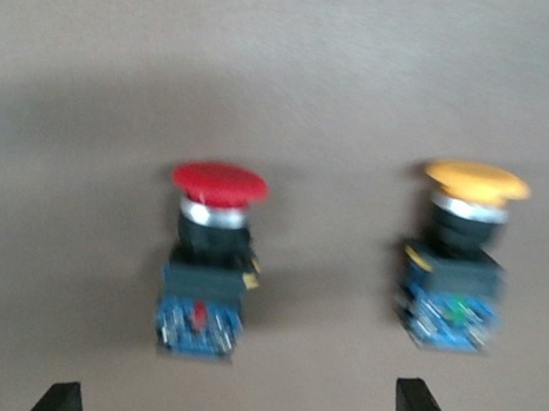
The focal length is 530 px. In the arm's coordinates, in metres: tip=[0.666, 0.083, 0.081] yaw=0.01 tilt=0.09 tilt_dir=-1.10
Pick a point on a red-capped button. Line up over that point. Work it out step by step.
Red-capped button: pixel (209, 263)
Where the gripper would land: (240, 314)
Error right in the picture ≈ -0.012 m
Error up in the picture ≈ 0.021 m
Picture right, in the arm's axes = (cos(yaw), sin(yaw)) = (cos(0.01), sin(0.01)) = (1.000, 0.010)
Picture up, in the arm's axes = (-sin(yaw), cos(yaw)) = (-0.010, 1.000)
Move = error right × picture right + error up × picture up = -0.012 × (1.000, 0.010) + 0.021 × (-0.010, 1.000) = (-0.012, 0.021) m
Goal = tip + move = (0.666, 0.083) + (-0.012, 0.021) = (0.654, 0.104) m
Distance to move = √((-0.012)² + 0.021²) = 0.024 m
Lined up already (within 0.02 m)? 0.024 ≥ 0.02, so no
